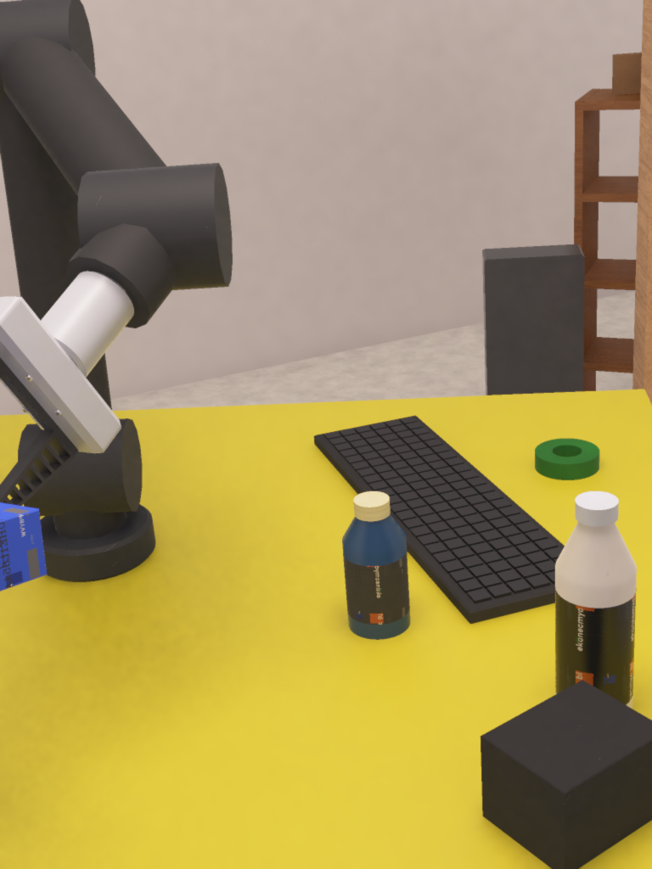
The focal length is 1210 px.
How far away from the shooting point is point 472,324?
4.412 metres

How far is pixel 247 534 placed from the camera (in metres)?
1.226

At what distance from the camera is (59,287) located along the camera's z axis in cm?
109.0

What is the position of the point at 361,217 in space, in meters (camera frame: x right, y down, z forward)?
(0.119, -0.735, 4.098)

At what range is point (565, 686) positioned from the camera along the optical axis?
89.6cm

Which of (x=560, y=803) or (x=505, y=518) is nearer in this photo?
(x=560, y=803)

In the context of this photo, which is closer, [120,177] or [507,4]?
[120,177]

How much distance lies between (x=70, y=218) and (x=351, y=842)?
0.595 m

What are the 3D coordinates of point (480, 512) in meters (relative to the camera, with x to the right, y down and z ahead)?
(0.154, 0.078, 1.198)

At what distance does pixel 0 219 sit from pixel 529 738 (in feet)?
10.440

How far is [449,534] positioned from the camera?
115.8cm

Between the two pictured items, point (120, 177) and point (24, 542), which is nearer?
point (24, 542)

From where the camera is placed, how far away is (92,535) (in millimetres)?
1165

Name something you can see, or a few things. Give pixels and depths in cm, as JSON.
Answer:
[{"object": "bottle", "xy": [596, 602], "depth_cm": 85.3}]

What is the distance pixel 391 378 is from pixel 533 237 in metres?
0.873

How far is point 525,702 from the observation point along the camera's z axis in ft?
3.059

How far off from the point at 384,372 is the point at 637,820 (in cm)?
325.3

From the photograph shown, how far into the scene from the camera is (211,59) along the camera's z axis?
3.726m
